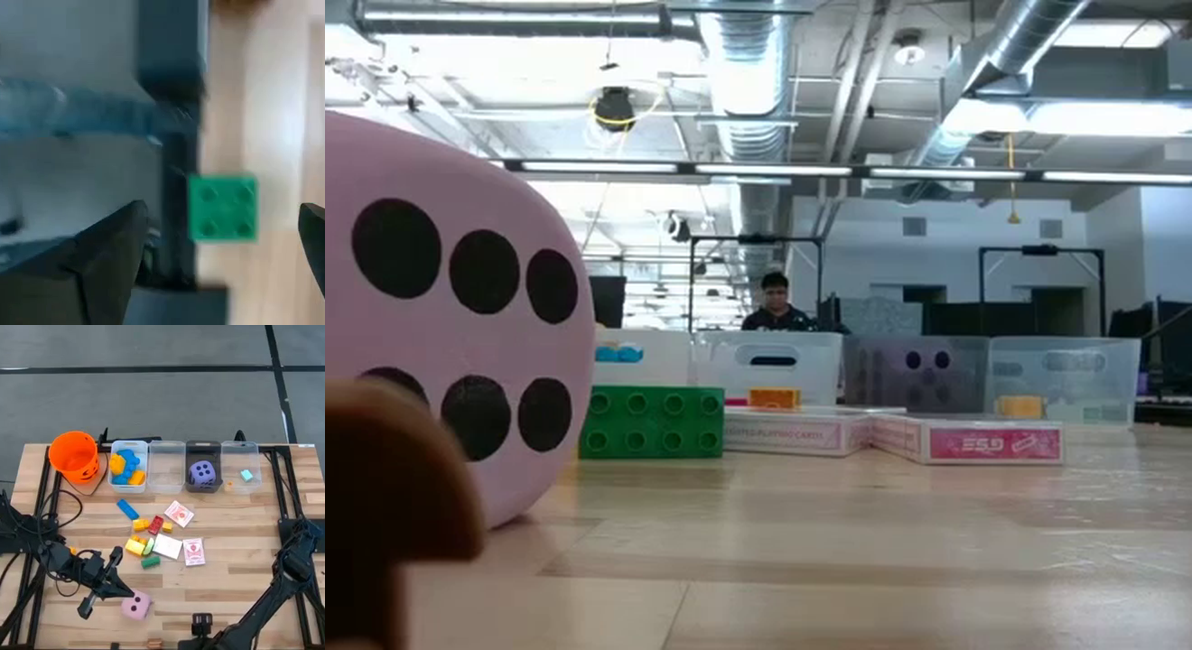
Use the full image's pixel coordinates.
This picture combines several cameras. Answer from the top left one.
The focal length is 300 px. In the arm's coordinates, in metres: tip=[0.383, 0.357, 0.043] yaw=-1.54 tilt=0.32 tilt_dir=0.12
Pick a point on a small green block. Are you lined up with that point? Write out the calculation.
Small green block: pixel (221, 208)
Going straight down, the gripper lands at: (220, 201)
Gap right in the image ≈ 0.001 m
Gap up in the image ≈ -0.003 m
Image right, in the arm's axes = (cos(yaw), sin(yaw)) = (cos(-1.54), sin(-1.54)) = (0.031, -1.000)
Image up, in the arm's axes = (-sin(yaw), cos(yaw)) = (1.000, 0.031)
Move = gap right × image right + gap up × image up = 0.001 × (0.031, -1.000) + (-0.003) × (1.000, 0.031) = (-0.003, -0.001) m
Goal = tip + move = (0.383, 0.357) + (-0.003, -0.001) = (0.380, 0.356) m
Distance to move = √((-0.003)² + (-0.001)²) = 0.003 m
Lined up (within 0.02 m)? 0.003 < 0.02, so yes
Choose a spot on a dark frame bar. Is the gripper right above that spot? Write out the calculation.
Dark frame bar: pixel (178, 180)
Going straight down, the gripper lands at: (220, 201)
Gap right in the image ≈ -0.022 m
Gap up in the image ≈ 0.008 m
Image right, in the arm's axes = (cos(yaw), sin(yaw)) = (cos(-1.54), sin(-1.54)) = (0.031, -1.000)
Image up, in the arm's axes = (-sin(yaw), cos(yaw)) = (1.000, 0.031)
Move = gap right × image right + gap up × image up = -0.022 × (0.031, -1.000) + 0.008 × (1.000, 0.031) = (0.007, 0.022) m
Goal = tip + move = (0.383, 0.357) + (0.007, 0.022) = (0.390, 0.379) m
Distance to move = √(0.007² + 0.022²) = 0.023 m
Lined up (within 0.02 m)? 0.023 ≥ 0.02, so no
